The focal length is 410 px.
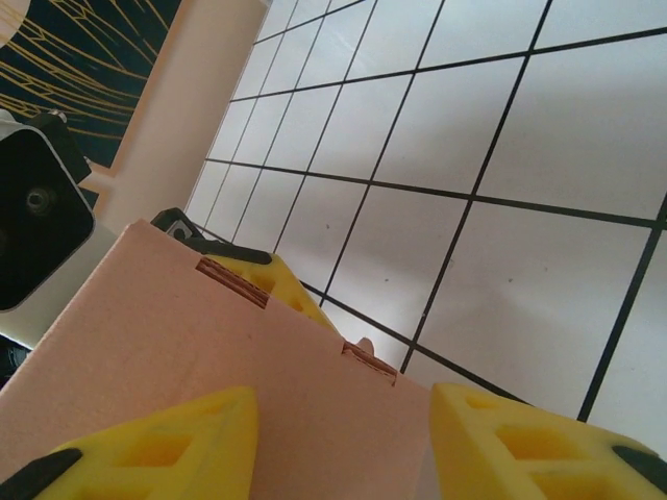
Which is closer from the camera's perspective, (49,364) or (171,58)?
(49,364)

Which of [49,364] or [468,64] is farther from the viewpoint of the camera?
[468,64]

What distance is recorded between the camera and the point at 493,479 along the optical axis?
0.058 m

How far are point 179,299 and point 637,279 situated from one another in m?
0.192

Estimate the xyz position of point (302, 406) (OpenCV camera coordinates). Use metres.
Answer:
(-0.008, 0.038, 0.102)

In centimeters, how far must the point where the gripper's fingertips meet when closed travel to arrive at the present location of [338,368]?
1.8

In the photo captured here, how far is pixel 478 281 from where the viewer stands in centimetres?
23.9

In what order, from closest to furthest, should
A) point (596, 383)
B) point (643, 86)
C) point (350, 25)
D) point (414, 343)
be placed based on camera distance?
1. point (596, 383)
2. point (643, 86)
3. point (414, 343)
4. point (350, 25)

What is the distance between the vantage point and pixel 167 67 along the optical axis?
25.88 inches

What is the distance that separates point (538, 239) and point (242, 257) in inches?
6.35

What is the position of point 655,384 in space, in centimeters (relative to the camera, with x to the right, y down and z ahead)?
(13.1, 5.3, 16.6)

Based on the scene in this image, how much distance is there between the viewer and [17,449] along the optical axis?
0.073 meters

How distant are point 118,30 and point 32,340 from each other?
2.096 ft

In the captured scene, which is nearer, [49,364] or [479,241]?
[49,364]

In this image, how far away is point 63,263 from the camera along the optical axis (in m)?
0.136

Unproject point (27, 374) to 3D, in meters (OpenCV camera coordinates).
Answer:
(-0.057, 0.022, 0.076)

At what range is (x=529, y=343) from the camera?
0.208m

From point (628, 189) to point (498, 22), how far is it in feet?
0.537

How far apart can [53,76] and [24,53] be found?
3.9 cm

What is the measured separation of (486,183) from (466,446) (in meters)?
0.215

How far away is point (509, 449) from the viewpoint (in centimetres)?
6.9

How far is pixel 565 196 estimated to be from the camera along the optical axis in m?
0.217

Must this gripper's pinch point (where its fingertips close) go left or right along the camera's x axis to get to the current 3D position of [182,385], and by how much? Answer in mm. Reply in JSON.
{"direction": "left", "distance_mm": 35}

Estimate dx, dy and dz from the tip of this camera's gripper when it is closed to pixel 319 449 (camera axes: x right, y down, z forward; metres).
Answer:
(-0.005, 0.014, 0.008)

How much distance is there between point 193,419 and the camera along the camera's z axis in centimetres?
7.4

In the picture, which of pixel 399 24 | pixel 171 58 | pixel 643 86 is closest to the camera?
pixel 643 86

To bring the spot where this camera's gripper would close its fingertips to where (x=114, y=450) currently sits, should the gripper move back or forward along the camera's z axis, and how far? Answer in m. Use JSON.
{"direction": "back", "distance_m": 0.028}
